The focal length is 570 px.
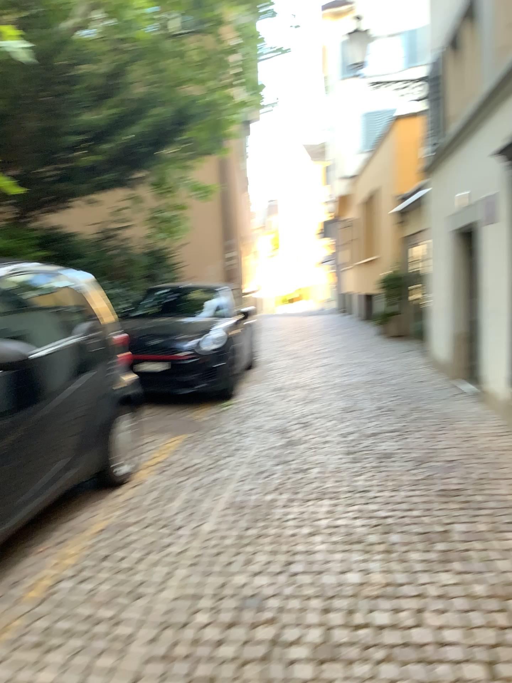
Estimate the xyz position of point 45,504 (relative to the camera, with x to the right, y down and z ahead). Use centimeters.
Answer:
(-123, 100, 334)

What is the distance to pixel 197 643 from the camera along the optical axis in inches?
85.4

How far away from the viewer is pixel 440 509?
3227mm

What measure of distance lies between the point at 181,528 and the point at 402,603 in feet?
4.48

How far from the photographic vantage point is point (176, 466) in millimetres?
4324

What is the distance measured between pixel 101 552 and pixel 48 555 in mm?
270

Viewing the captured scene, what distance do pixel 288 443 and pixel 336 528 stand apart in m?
1.75

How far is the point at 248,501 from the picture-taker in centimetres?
356

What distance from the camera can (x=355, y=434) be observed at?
16.1ft

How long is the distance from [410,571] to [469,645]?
519 millimetres

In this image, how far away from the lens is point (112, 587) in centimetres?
262

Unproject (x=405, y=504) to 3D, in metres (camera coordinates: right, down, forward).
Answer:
(0.88, 1.00, 3.34)

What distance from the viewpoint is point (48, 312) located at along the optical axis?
11.9 feet

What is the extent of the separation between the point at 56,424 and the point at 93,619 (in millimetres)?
1105

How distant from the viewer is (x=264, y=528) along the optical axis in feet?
10.3

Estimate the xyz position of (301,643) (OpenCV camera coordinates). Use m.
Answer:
(0.17, 1.16, 2.12)

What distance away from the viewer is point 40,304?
11.9 feet
